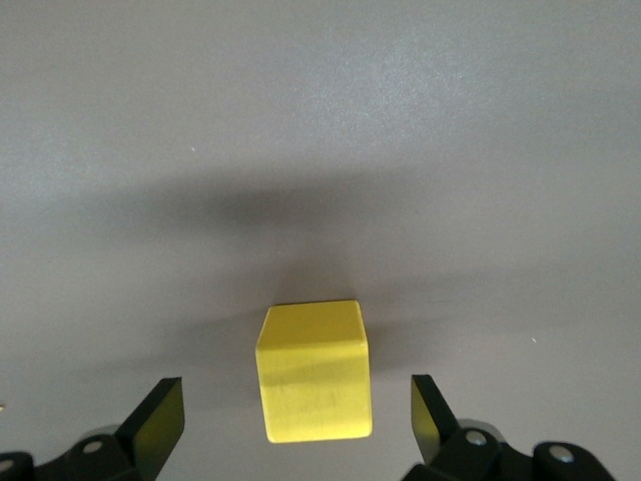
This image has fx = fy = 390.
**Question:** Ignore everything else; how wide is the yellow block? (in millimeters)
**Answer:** 49 mm

